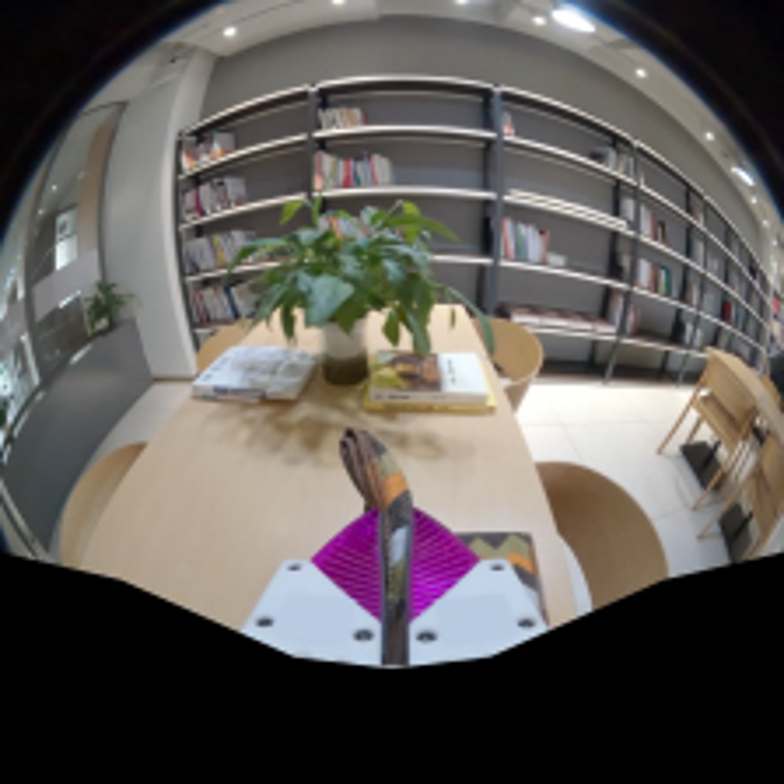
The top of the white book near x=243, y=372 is 1.5 in above the table.
